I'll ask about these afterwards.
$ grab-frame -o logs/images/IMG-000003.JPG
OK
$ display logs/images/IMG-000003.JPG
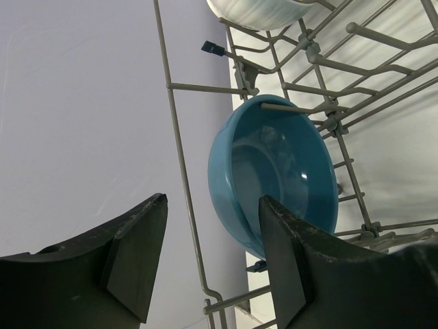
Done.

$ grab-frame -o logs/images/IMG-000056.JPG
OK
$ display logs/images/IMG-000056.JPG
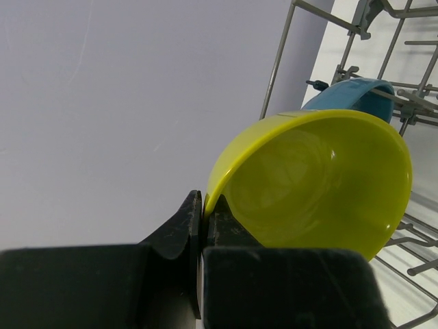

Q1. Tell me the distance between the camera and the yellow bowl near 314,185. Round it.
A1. Looks like 18 cm.

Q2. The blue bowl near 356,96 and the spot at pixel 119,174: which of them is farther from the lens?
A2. My answer is the spot at pixel 119,174.

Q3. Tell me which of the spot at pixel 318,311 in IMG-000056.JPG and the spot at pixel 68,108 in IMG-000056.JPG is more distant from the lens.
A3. I think the spot at pixel 68,108 in IMG-000056.JPG.

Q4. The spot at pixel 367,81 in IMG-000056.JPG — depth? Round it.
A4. The camera is 19 cm from the spot at pixel 367,81 in IMG-000056.JPG.

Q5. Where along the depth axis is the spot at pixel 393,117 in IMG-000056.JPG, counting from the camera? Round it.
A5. About 28 cm from the camera.

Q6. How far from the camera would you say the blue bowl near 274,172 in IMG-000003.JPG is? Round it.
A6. Close to 22 cm.

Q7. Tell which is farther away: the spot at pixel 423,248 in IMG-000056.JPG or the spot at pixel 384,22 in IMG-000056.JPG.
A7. The spot at pixel 384,22 in IMG-000056.JPG is more distant.

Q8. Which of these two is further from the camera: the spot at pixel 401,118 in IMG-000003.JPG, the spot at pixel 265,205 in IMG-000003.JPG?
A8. It would be the spot at pixel 401,118 in IMG-000003.JPG.

